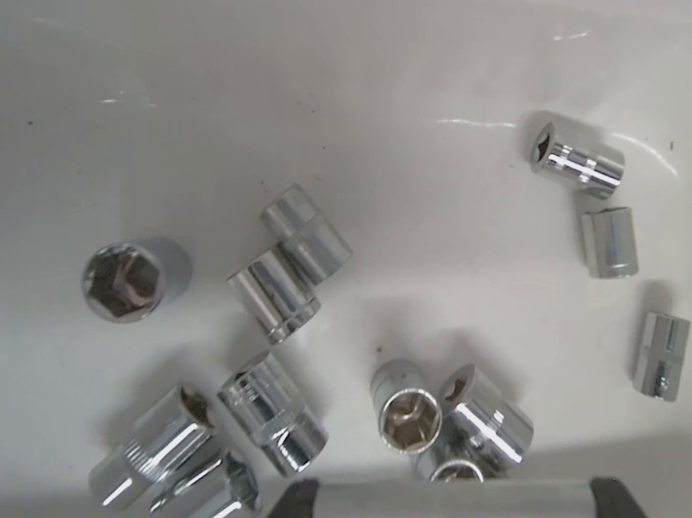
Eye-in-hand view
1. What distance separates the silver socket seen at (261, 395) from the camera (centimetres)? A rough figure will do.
It's 15 centimetres away.
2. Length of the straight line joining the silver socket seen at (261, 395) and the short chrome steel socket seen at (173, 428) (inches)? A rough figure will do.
Somewhere around 1 inch.
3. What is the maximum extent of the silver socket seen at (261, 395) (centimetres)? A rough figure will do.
Probably 3 centimetres.
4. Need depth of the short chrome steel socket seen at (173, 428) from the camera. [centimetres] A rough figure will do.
That's 14 centimetres.
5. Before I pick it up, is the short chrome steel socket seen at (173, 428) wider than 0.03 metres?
no
